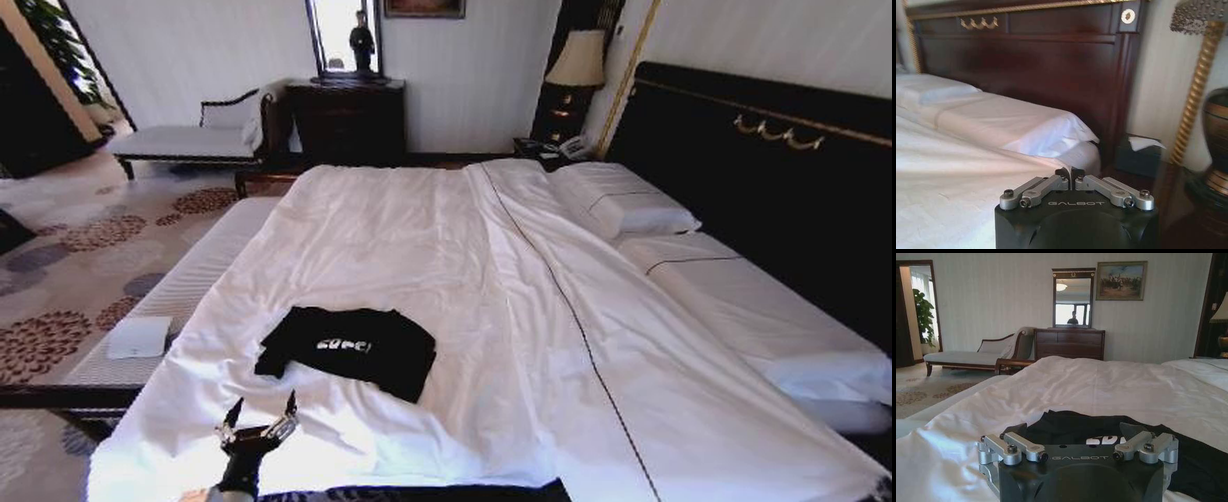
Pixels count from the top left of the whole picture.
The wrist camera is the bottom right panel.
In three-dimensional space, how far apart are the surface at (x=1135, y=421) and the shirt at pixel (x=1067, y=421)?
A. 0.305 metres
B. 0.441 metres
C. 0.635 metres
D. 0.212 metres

D

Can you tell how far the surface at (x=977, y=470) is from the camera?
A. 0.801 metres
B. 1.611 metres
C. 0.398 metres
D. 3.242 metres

C

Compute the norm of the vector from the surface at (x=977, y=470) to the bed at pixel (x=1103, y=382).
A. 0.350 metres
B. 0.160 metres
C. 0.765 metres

C

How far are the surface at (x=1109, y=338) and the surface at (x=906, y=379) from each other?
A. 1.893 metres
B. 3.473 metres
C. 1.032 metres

B

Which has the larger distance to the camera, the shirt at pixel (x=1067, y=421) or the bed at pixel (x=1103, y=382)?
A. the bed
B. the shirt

A

